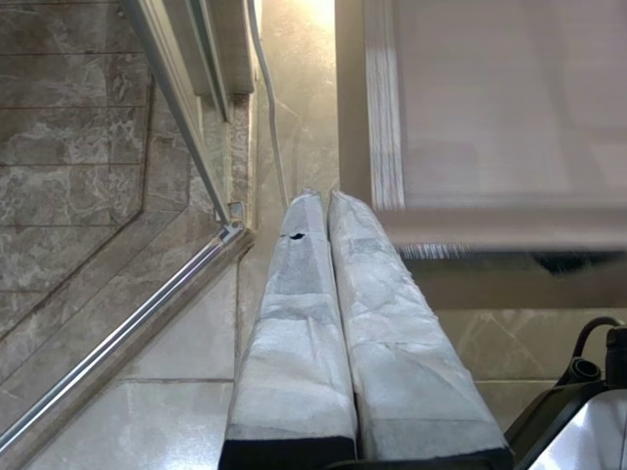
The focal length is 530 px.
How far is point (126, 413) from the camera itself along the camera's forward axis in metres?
0.561

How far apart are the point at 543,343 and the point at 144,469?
1.519 feet

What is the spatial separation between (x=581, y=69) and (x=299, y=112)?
0.340 meters

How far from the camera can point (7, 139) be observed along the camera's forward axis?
0.622m

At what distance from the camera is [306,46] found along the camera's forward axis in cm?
70.7

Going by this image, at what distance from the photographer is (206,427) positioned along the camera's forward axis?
56.3 centimetres

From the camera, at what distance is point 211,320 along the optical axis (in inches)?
23.61

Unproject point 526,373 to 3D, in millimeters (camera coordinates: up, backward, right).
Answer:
(-156, -617, 236)

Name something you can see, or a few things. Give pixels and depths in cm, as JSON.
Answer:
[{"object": "tiled floor", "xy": [147, 432], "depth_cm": 55.7}]

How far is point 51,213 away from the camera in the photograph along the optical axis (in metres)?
0.600

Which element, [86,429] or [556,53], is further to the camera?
[86,429]

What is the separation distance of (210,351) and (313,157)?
26.5 cm

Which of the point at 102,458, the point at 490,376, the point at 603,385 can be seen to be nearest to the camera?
the point at 603,385

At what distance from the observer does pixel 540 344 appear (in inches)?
24.69

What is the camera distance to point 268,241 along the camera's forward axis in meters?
0.633

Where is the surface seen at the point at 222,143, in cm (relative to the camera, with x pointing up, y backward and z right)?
(10.8, -62.6, -11.0)

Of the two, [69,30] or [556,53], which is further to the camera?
[69,30]

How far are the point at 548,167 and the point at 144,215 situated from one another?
16.76 inches
